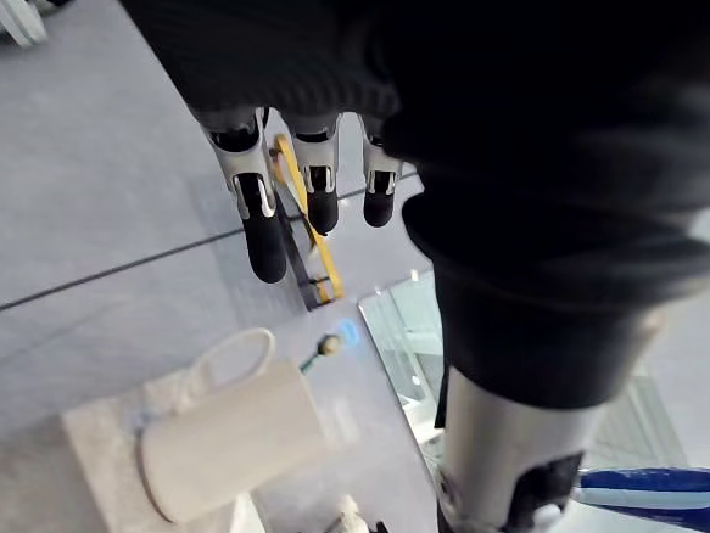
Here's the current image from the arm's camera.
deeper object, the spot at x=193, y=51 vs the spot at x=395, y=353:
the spot at x=395, y=353
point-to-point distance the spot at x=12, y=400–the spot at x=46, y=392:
41 mm
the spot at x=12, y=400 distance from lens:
528 mm
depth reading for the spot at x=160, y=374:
595 mm
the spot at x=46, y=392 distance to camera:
543 mm
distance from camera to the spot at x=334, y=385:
668 mm
